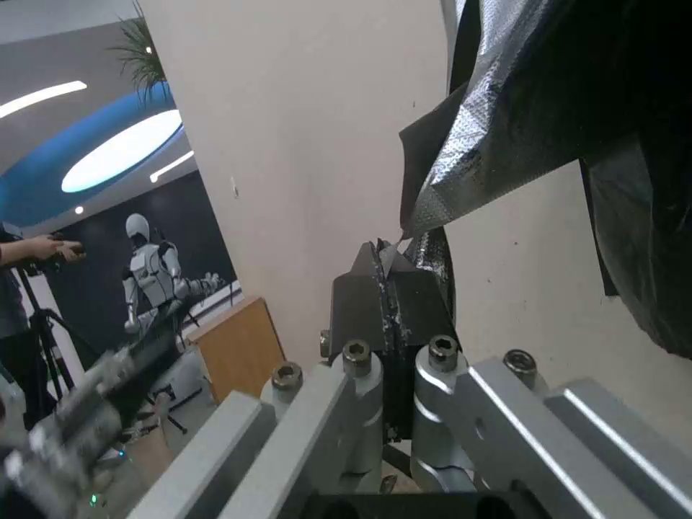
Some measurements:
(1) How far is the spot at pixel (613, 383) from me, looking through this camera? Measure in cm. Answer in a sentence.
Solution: The camera sees the spot at pixel (613, 383) at a depth of 42.4 cm.
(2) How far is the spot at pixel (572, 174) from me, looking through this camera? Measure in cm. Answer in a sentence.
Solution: The camera sees the spot at pixel (572, 174) at a depth of 39.6 cm.
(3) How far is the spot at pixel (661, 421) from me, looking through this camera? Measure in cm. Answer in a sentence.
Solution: The camera sees the spot at pixel (661, 421) at a depth of 39.3 cm.
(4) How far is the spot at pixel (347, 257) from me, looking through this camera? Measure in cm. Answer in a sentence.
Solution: The camera sees the spot at pixel (347, 257) at a depth of 84.9 cm.
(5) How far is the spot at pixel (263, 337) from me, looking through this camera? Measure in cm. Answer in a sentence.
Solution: The camera sees the spot at pixel (263, 337) at a depth of 141.2 cm.
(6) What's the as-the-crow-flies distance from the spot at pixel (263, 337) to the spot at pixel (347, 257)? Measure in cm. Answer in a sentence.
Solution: The spot at pixel (263, 337) and the spot at pixel (347, 257) are 70.1 cm apart.
